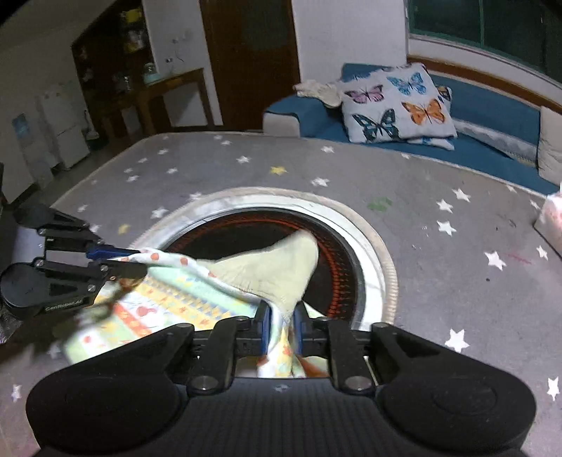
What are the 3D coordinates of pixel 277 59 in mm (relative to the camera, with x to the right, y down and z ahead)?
(-25, -1508, 1768)

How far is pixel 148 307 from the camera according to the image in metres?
0.217

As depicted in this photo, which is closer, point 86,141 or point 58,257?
point 58,257

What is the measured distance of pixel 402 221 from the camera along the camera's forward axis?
27.3cm

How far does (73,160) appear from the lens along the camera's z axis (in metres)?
3.028

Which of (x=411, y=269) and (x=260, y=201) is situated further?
(x=260, y=201)

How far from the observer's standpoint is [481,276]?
0.202 m

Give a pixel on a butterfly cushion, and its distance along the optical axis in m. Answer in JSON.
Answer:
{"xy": [396, 102], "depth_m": 1.107}

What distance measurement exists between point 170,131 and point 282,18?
1808 millimetres

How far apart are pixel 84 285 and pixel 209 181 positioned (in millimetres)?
264

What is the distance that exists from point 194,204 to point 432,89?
1412mm

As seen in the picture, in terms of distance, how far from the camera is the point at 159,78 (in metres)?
2.054

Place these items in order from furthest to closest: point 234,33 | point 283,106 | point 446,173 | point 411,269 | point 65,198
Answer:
1. point 234,33
2. point 283,106
3. point 65,198
4. point 446,173
5. point 411,269

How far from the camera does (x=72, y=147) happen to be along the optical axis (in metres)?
2.937

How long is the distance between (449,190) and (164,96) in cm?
296.9

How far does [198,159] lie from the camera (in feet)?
1.535

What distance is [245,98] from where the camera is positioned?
2.147 metres

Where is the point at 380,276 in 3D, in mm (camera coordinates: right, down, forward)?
(91, 29, 223)

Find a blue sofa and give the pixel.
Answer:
(491, 116)
